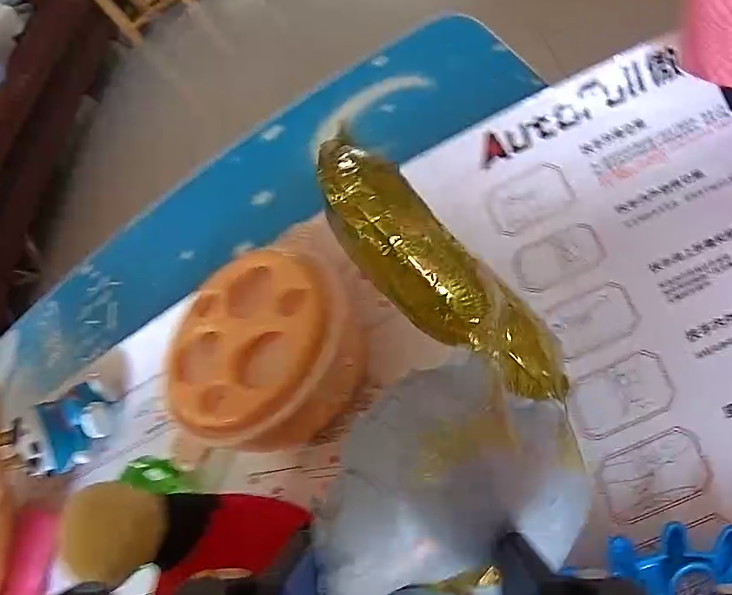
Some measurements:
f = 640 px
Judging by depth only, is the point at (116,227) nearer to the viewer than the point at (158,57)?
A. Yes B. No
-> A
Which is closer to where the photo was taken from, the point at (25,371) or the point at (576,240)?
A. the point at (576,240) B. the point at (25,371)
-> A
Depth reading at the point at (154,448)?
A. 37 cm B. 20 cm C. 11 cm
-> A
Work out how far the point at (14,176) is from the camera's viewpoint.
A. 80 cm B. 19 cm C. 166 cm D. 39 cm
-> C
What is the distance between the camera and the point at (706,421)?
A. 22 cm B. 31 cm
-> A
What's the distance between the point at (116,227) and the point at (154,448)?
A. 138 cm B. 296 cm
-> A
